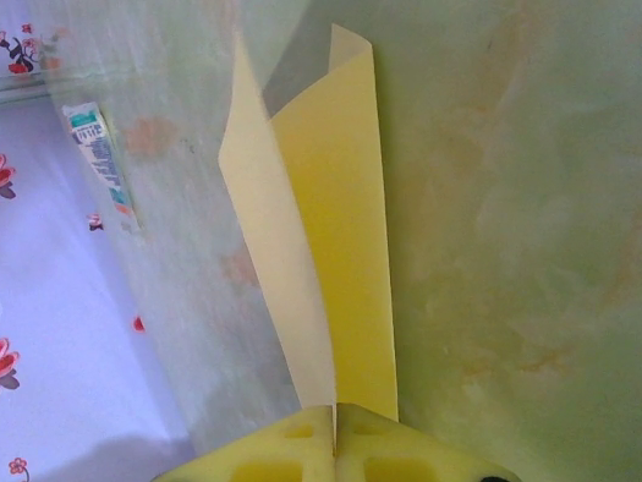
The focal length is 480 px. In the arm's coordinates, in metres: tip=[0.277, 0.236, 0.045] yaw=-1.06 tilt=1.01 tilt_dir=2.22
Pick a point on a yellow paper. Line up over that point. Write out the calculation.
Yellow paper: pixel (325, 129)
Going straight down, the gripper lands at: (456, 359)
Offset right in the image ≈ -0.039 m
Offset up in the image ≈ 0.045 m
Image right, in the arm's axes = (cos(yaw), sin(yaw)) = (cos(-1.06), sin(-1.06)) = (0.489, -0.872)
Image up, in the arm's axes = (-sin(yaw), cos(yaw)) = (0.872, 0.489)
Move = offset right · image right + offset up · image up = -0.039 · (0.489, -0.872) + 0.045 · (0.872, 0.489) = (0.020, 0.056) m
New position = tip + move = (0.277, 0.236) + (0.020, 0.056) = (0.297, 0.292) m
Distance to move = √(0.020² + 0.056²) = 0.059 m
Already lined up (within 0.02 m)? 0.059 ≥ 0.02, so no
